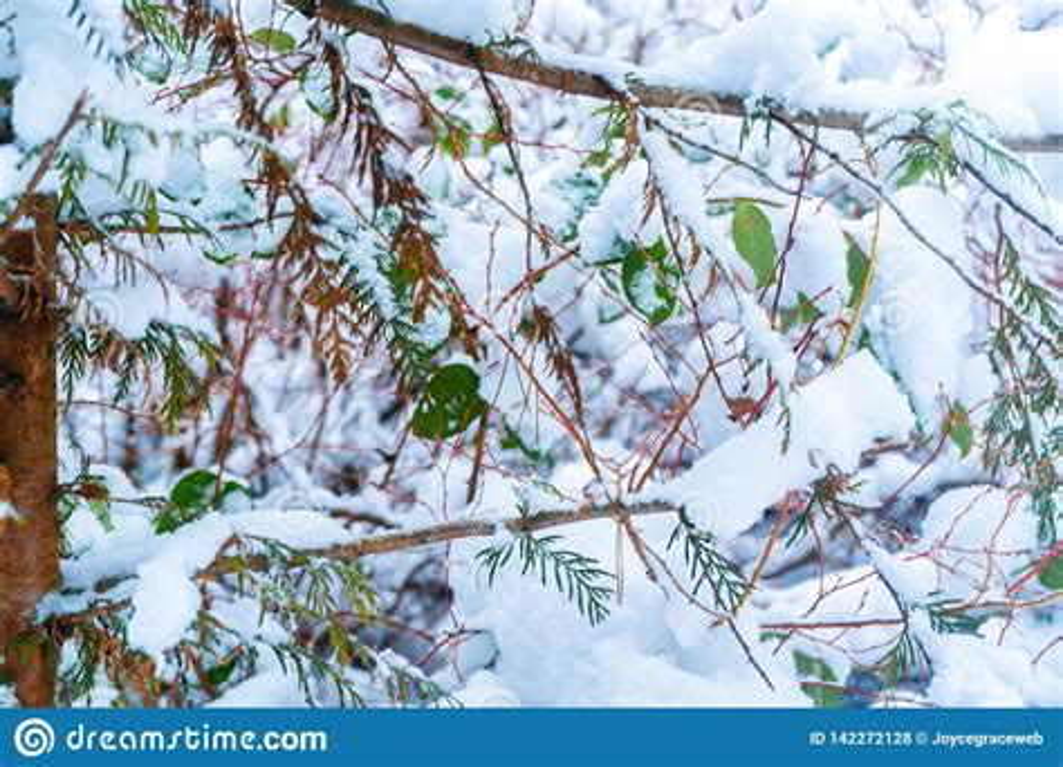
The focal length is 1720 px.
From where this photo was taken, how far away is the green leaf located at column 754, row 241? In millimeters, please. ~1251 millimeters
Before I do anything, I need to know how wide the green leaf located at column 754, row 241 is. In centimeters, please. ~2.8 centimeters
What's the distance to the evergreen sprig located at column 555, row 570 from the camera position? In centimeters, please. ~118.1 centimeters
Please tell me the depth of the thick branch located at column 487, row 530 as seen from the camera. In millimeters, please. ~1157 millimeters
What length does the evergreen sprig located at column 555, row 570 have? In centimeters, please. ~9.3 centimeters
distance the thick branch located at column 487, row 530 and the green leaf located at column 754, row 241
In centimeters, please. ~29.5 centimeters
